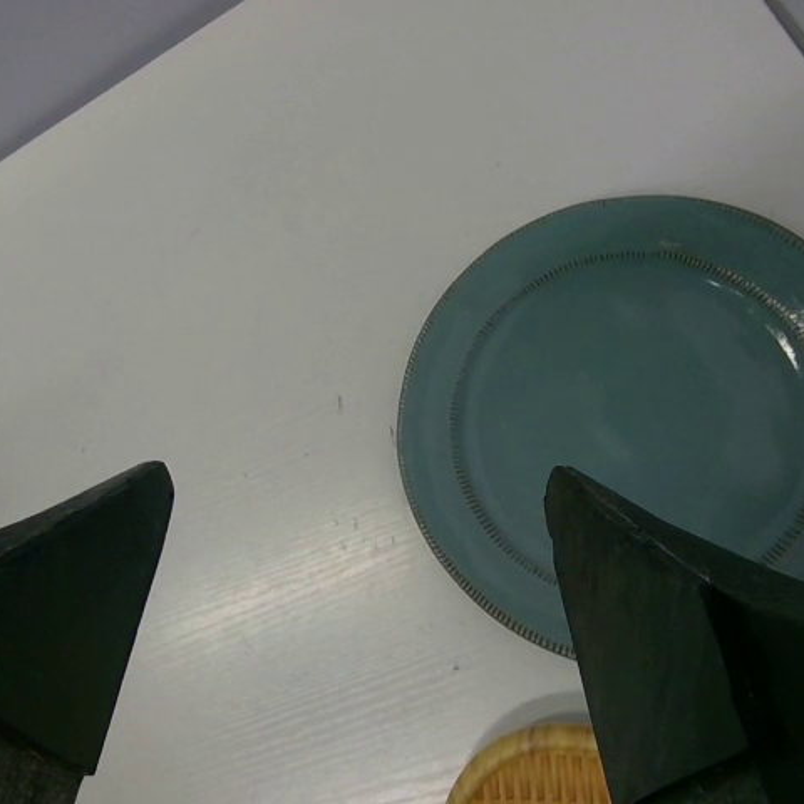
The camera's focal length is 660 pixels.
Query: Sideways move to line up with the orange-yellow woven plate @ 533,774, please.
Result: 7.4 cm right.
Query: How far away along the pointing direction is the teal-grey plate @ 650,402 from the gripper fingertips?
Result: 11.8 cm.
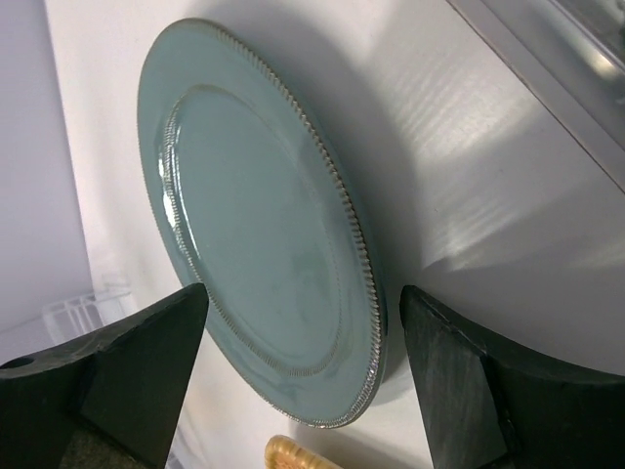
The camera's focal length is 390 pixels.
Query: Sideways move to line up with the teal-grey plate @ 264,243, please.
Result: 2.5 cm left.
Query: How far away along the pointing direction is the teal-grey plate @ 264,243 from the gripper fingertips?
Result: 4.4 cm.
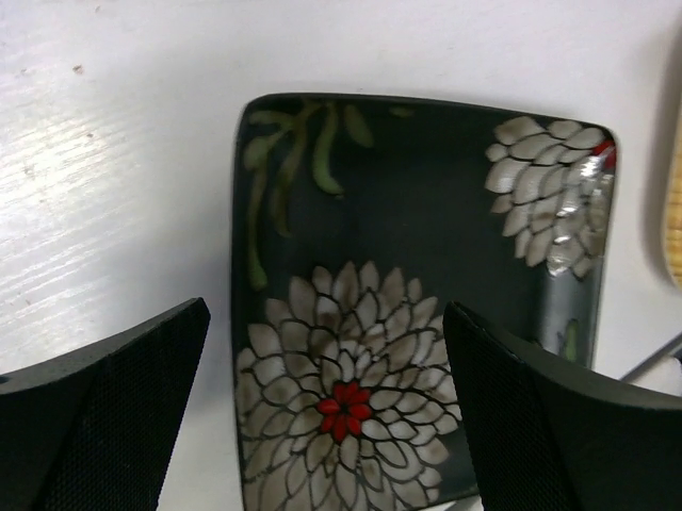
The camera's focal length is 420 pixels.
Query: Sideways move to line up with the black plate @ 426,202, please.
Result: 4.5 cm right.
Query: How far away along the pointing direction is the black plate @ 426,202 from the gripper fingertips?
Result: 6.0 cm.
